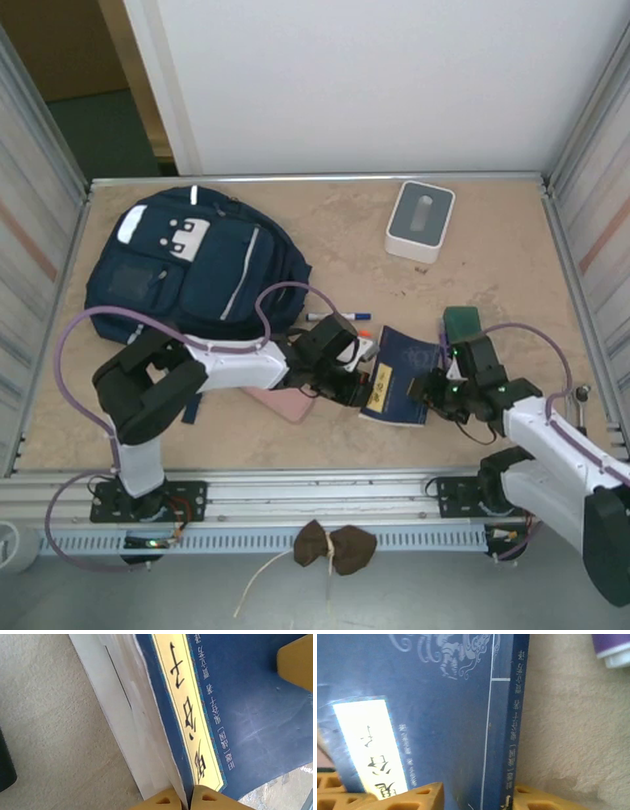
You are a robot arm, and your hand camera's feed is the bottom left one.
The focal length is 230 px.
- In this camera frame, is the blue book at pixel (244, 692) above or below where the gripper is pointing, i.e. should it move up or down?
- That's a move up.
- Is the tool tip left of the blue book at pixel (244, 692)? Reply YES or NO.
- YES
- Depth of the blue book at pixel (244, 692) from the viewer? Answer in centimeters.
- Maybe 12.0 cm.
